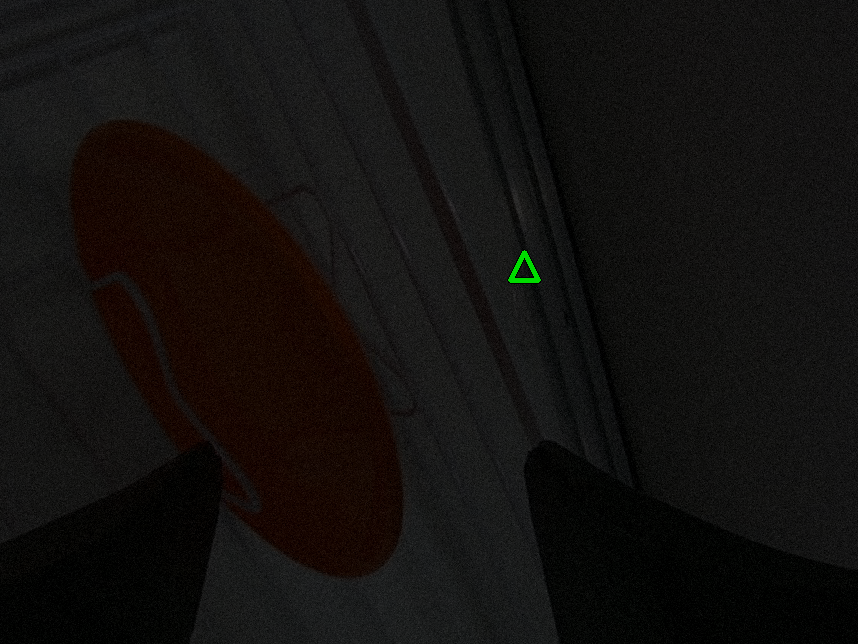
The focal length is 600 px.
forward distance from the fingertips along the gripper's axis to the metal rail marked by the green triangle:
0.160m.
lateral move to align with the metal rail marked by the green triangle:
Right 0.079m.
